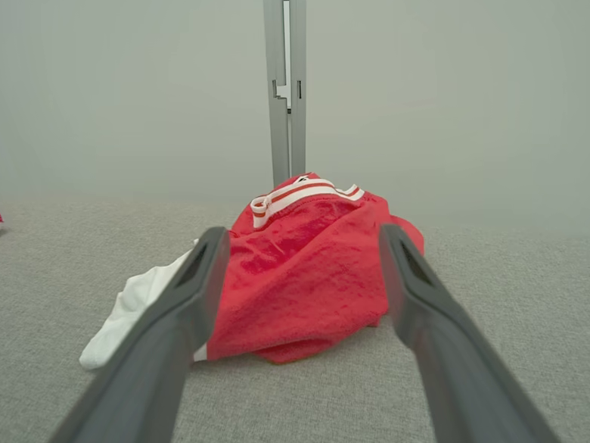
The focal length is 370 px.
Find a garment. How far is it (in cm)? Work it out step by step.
Pixel: (305, 294)
Edges: (302, 357), (336, 189)
Size in the image = sqrt((336 - 302)^2 + (357 - 189)^2) = 171 px
Real size: about 13.2 cm
Depth = focal length * real size / size in the image = 370 * 13.2 / 171 = 28.6 cm
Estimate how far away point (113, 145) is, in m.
0.910
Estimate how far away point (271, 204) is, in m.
0.304
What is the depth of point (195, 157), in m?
0.876
